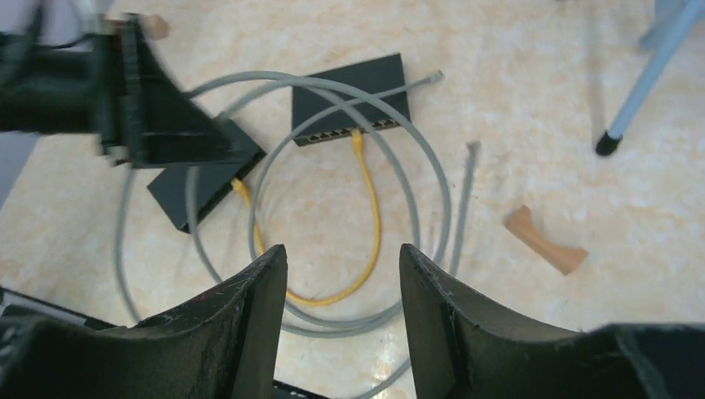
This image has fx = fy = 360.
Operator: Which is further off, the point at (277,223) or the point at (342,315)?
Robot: point at (277,223)
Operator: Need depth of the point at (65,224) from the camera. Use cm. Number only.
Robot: 57.6
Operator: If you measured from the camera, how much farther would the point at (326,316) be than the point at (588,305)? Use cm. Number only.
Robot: 6.6
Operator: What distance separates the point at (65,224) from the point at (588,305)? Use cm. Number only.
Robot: 73.5
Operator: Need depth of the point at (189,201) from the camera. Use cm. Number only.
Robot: 49.1
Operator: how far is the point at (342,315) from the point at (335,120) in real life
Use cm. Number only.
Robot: 24.4
